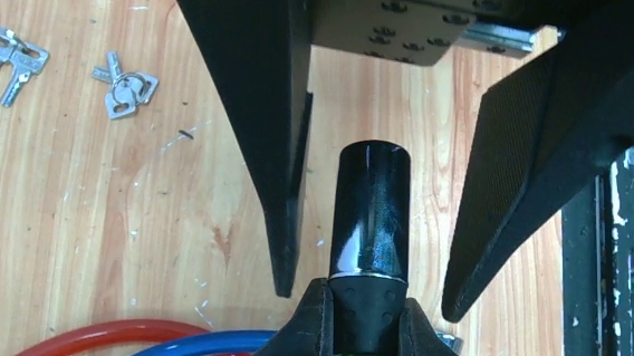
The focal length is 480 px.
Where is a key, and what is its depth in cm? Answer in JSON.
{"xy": [30, 58], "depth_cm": 28.8}
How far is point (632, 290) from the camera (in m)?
0.293
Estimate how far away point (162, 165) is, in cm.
28.6
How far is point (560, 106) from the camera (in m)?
0.099
